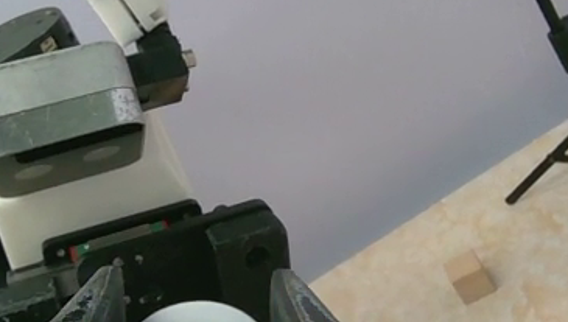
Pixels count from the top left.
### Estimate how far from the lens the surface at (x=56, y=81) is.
15.7 cm

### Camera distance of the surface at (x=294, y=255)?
82.7 cm

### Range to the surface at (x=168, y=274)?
19.6 cm

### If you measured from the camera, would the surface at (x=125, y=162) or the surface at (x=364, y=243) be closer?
the surface at (x=125, y=162)

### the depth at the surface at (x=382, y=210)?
82.5 cm

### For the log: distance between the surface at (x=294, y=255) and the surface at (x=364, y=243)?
8.8 cm

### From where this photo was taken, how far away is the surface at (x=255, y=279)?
19.3 cm

